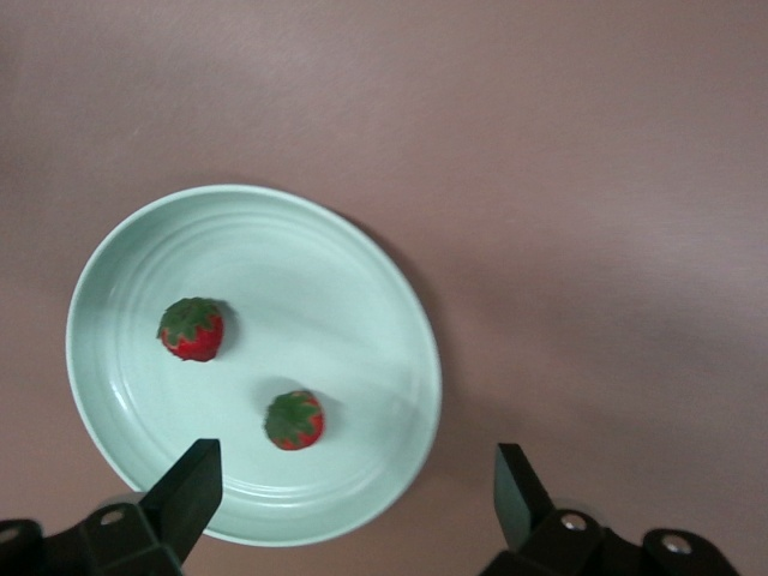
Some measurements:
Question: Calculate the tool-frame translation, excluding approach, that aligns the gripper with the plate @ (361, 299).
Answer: Go 0.3 centimetres left and 5.2 centimetres up.

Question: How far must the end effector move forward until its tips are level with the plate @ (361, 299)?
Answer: Something like 8.3 centimetres.

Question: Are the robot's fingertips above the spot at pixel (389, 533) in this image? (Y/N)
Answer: Y.

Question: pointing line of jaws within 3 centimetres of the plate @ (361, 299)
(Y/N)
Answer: N.

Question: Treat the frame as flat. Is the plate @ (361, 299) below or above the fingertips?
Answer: In the frame, the plate @ (361, 299) is above the fingertips.

